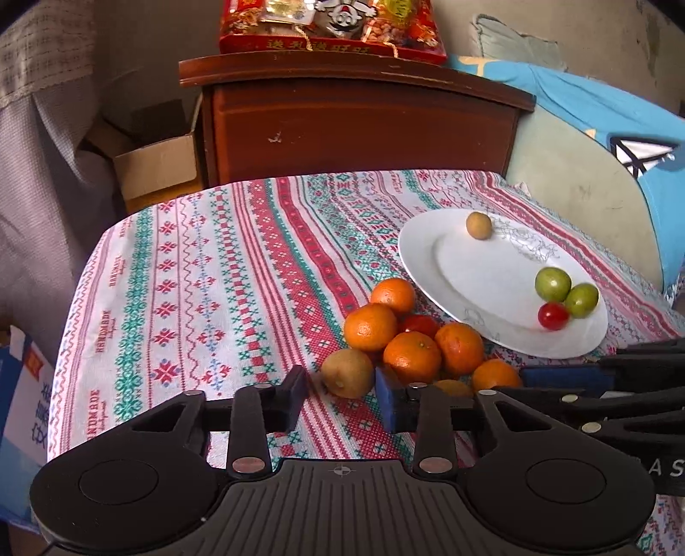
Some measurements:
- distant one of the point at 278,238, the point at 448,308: The point at 278,238.
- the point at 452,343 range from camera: 7 inches.
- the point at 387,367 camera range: 6 inches.
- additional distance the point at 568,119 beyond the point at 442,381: 7 inches.
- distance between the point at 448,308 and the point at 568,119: 15 inches.
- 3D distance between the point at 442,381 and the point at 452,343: 1 inch.
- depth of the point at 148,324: 7 inches.
